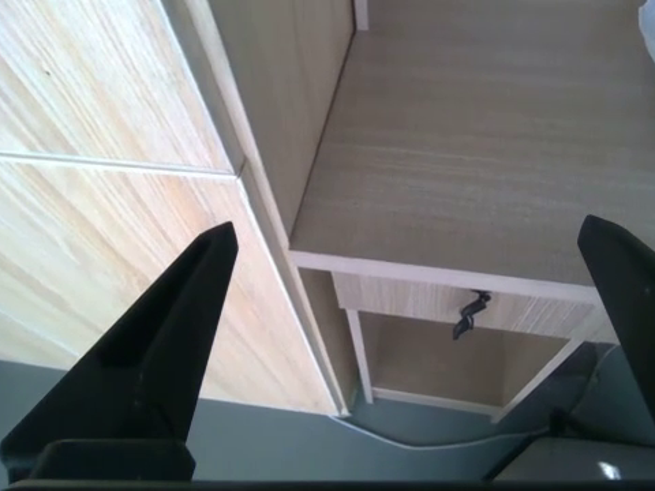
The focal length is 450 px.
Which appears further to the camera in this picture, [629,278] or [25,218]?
[25,218]

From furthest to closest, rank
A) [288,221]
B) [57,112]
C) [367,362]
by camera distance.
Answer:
[367,362] → [288,221] → [57,112]

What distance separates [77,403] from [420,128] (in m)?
0.427

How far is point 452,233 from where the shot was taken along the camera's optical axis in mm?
382

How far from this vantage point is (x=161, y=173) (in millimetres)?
308

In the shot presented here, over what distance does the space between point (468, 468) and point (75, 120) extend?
3.029 feet

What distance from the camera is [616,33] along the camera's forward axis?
51.4cm

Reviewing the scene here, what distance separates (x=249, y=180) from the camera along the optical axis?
0.312m

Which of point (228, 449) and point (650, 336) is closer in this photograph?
point (650, 336)

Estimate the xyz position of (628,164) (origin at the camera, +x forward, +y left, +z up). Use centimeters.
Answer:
(40.5, -28.8, 7.8)

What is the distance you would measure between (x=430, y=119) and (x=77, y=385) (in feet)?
1.435

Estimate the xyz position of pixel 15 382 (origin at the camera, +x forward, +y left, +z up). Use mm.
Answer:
(1179, 779, -346)

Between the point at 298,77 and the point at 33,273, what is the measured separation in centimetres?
36.2

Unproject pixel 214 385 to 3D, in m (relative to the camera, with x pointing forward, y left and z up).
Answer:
(0.831, 0.203, -0.257)

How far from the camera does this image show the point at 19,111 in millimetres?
284

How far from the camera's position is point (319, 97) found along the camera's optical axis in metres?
0.445

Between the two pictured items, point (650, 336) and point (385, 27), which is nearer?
point (650, 336)

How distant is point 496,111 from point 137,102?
0.352 metres

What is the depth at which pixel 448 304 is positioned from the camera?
44.8 cm

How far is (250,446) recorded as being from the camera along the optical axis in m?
0.973

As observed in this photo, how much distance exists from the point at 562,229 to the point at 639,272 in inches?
12.09

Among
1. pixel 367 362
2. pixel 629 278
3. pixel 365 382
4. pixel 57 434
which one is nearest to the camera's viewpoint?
pixel 57 434

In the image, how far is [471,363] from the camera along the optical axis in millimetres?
891
